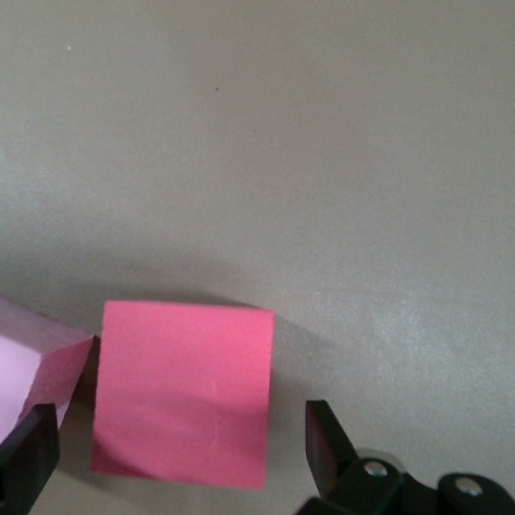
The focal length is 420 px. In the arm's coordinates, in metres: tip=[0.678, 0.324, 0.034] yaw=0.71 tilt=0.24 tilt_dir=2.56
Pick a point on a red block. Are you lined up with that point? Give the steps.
Red block: pixel (183, 390)
Spot straight below the gripper: (182, 408)
Offset right in the picture ≈ 0.004 m
Offset up in the picture ≈ 0.012 m
Picture right, in the arm's axes = (cos(yaw), sin(yaw)) = (cos(0.71), sin(0.71)) = (0.758, 0.652)
Picture up, in the arm's axes = (-sin(yaw), cos(yaw)) = (-0.652, 0.758)
Move = offset right * picture right + offset up * picture up = 0.004 * (0.758, 0.652) + 0.012 * (-0.652, 0.758) = (-0.005, 0.012) m
Target = tip + move = (0.678, 0.324) + (-0.005, 0.012) = (0.673, 0.336) m
Distance to move = sqrt((-0.005)^2 + 0.012^2) = 0.013 m
Lined up (within 0.02 m)? 0.013 < 0.02, so yes
